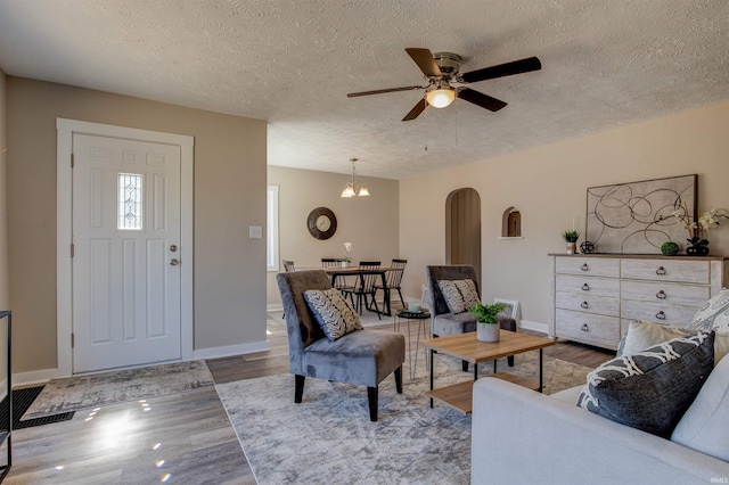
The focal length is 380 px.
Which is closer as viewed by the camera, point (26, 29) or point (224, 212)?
point (26, 29)

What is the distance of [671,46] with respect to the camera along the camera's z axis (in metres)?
2.45

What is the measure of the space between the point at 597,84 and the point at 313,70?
2.26 meters

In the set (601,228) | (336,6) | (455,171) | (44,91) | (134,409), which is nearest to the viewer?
(336,6)

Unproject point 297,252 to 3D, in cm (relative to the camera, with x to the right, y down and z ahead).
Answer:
(-115, 17, 662)

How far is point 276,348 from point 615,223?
3938 millimetres

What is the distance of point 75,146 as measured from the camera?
10.6 feet

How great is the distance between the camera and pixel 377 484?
70.4 inches

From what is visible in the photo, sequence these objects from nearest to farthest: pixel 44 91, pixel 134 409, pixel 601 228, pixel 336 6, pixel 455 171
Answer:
pixel 336 6
pixel 134 409
pixel 44 91
pixel 601 228
pixel 455 171

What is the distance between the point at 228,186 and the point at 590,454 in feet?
12.1

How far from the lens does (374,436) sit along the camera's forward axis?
87.7 inches

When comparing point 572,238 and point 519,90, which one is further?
point 572,238

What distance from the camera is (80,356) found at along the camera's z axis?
325 cm

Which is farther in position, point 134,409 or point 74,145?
point 74,145

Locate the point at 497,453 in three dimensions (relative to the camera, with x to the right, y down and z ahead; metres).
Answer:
(0.44, 0.69, 1.26)

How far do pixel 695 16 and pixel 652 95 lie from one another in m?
1.30

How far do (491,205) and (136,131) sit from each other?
4547mm

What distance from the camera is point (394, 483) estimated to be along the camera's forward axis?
70.7 inches

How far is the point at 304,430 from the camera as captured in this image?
2.31 metres

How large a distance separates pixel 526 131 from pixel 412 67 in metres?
2.15

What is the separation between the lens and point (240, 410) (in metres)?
2.59

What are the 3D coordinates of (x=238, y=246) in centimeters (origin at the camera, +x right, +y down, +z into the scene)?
(-130, 4, 395)

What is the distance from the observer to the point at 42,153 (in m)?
3.12
